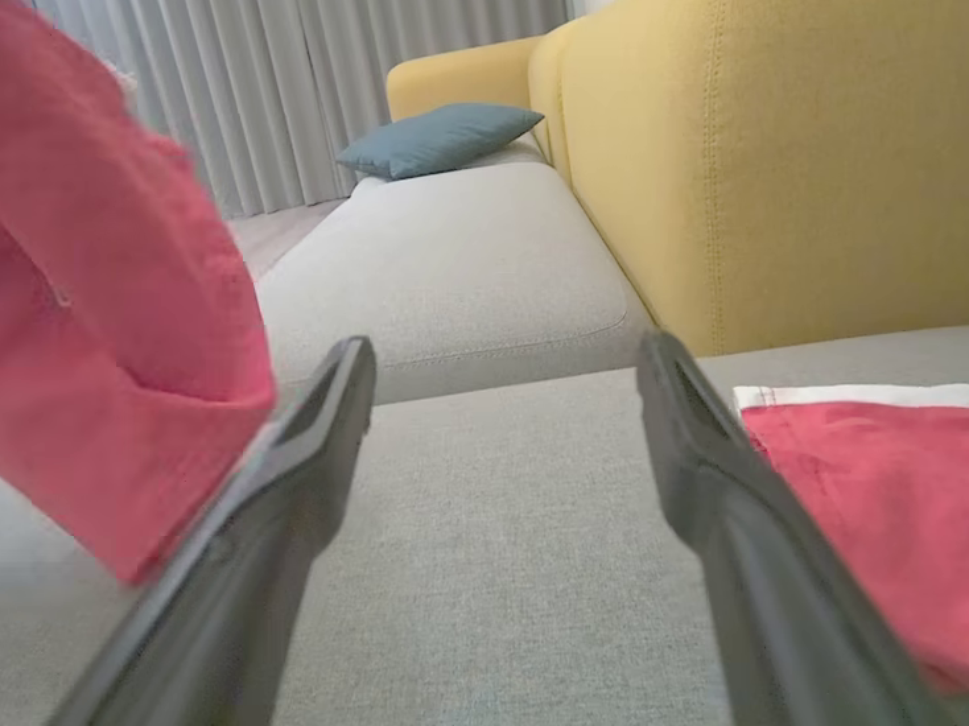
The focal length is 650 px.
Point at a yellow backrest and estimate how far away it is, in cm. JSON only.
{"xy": [798, 114], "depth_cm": 51.0}
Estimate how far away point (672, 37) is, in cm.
56.7
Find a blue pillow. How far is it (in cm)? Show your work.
Location: (428, 143)
Endpoints: (352, 168), (530, 111)
Span in pixels = sqrt((530 - 352)^2 + (168 - 111)^2) = 187 px
Real span ≈ 52.9 cm
Distance = focal length * real span / span in pixels = 650 * 52.9 / 187 = 183.9 cm
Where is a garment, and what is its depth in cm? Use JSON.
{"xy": [24, 275], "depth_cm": 31.0}
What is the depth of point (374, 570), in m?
0.301
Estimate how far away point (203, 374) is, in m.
0.310
